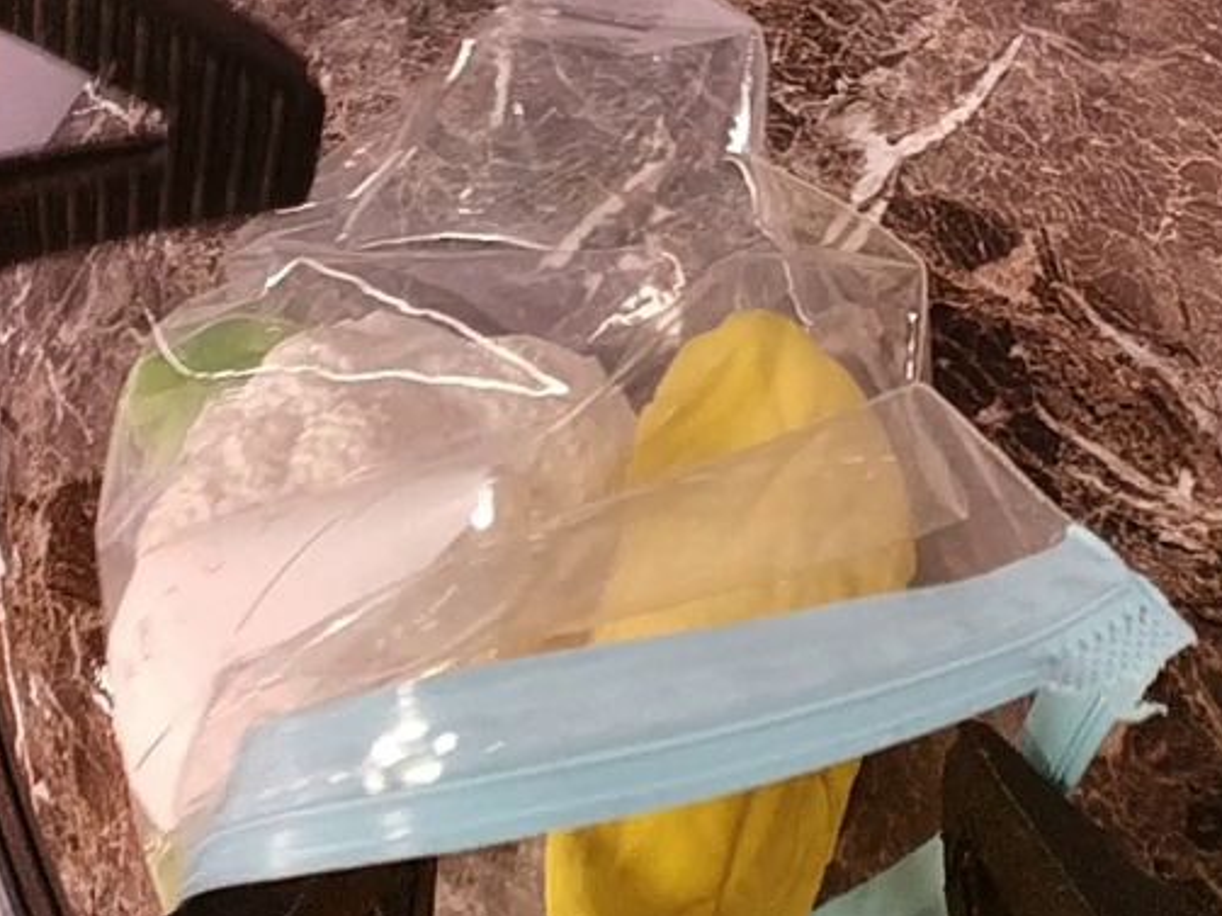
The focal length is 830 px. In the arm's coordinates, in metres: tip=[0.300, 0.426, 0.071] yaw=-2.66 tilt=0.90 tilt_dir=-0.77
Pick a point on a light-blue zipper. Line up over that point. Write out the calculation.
Light-blue zipper: pixel (662, 725)
Where the gripper would land: (691, 771)
Gap right in the picture ≈ 0.012 m (measured parallel to the ground, though from here the point appears left of the landing spot)
Gap up in the picture ≈ 0.008 m
Picture right, in the arm's axes = (cos(yaw), sin(yaw)) = (cos(-2.66), sin(-2.66)) = (-0.886, -0.463)
Picture up, in the arm's axes = (-sin(yaw), cos(yaw)) = (0.463, -0.886)
Move = gap right × picture right + gap up × picture up = 0.012 × (-0.886, -0.463) + 0.008 × (0.463, -0.886) = (-0.007, -0.013) m
Target = tip + move = (0.300, 0.426) + (-0.007, -0.013) = (0.293, 0.413) m
Distance to move = √((-0.007)² + (-0.013)²) = 0.015 m
Lined up before the move (within 0.02 m)? 0.015 < 0.02, so yes
